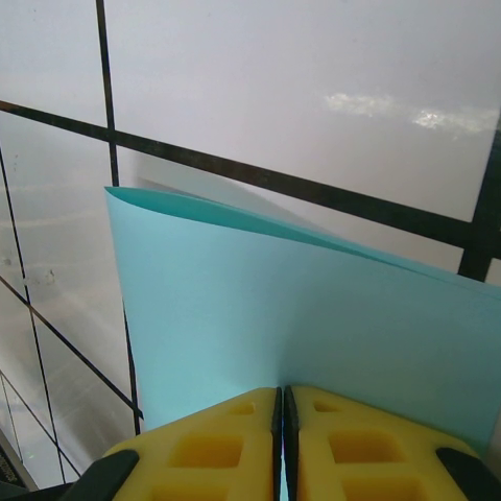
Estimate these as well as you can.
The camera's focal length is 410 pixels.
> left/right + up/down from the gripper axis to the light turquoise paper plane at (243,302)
0.9 centimeters left; 2.3 centimeters up.
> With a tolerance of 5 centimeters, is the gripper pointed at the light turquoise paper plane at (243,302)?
Yes
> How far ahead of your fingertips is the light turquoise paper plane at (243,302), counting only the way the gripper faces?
0.8 centimeters forward.
